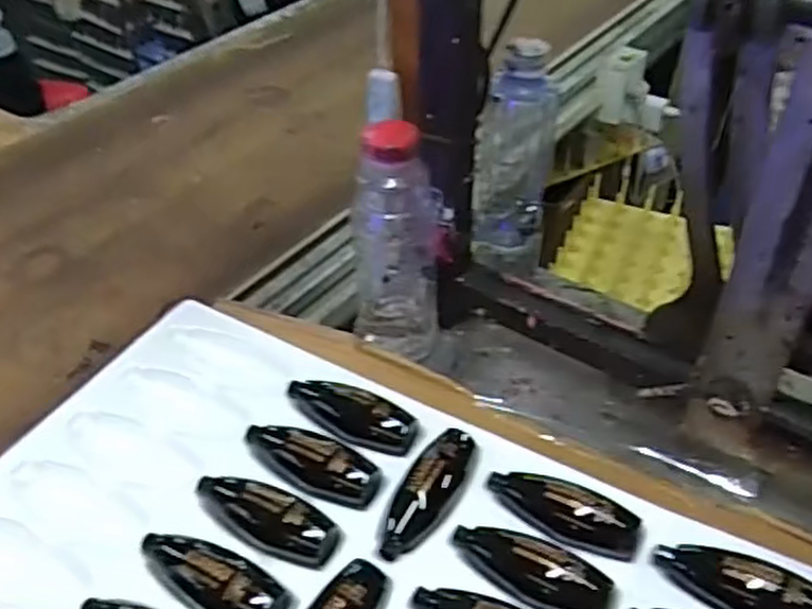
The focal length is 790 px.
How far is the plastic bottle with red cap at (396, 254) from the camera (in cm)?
61.2
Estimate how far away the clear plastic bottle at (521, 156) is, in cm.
62.9
